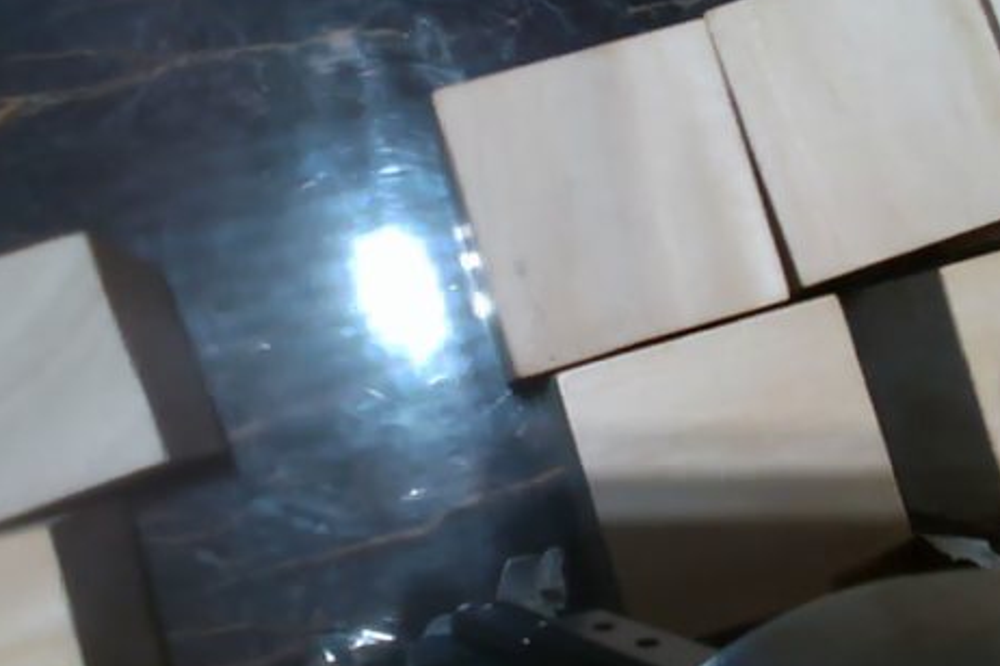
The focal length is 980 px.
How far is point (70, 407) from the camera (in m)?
0.192
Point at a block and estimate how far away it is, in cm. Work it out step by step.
Position in the image: (613, 202)
Opposite edges: (570, 54), (652, 339)
Size in the image = √((652 - 570)² + (339 - 54)²) = 297 px
Actual size ≈ 6.0 cm
Depth = focal length · actual size / size in the image = 980 · 6.0 / 297 = 19.8 cm
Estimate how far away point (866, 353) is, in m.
0.247
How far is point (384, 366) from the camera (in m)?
0.248
